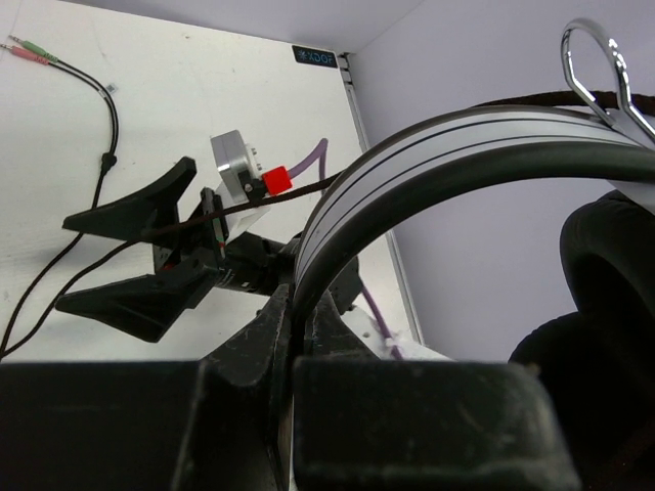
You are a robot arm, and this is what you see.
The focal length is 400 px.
[request] Depth to the spot at x=182, y=335, please.
[reply] Roughly 0.522 meters
[request] Tell me the distance between the black ear cushions at x=604, y=297 and the headband at x=430, y=165.
[reply] Roughly 0.116 meters
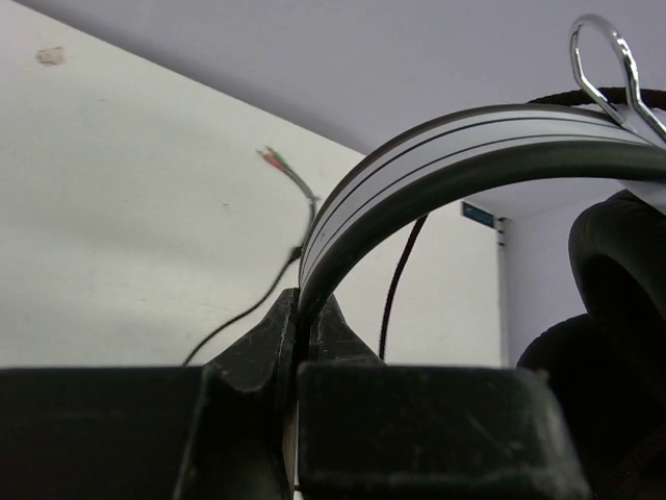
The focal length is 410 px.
[request] Depth to the black ear cushion at x=614, y=281, please.
[reply] Roughly 0.142 meters
[request] Tell me the distance between the black ear cushion at x=614, y=281 and the spot at x=28, y=110.
[reply] Roughly 0.563 meters
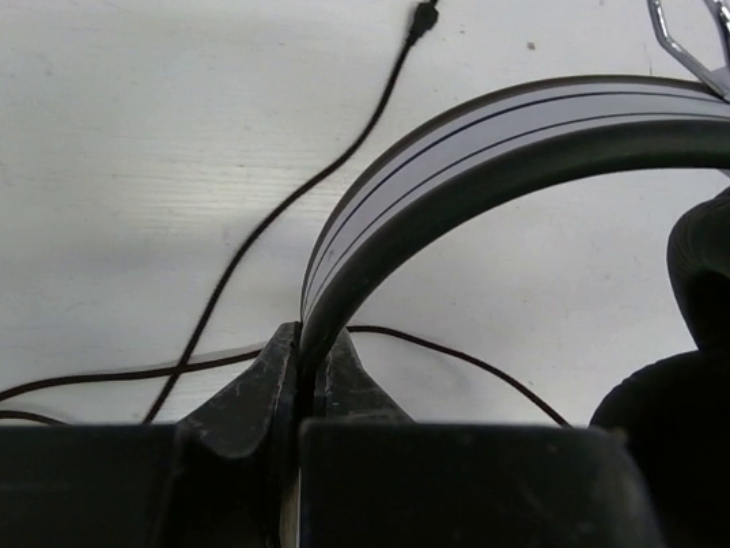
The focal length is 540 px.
[request] Depth to the spot at x=205, y=253, please.
[reply] Roughly 0.309 meters
[request] Tell me the distance between the spot at x=216, y=21 and the black-and-white headband at x=522, y=124.
[reply] Roughly 0.263 meters
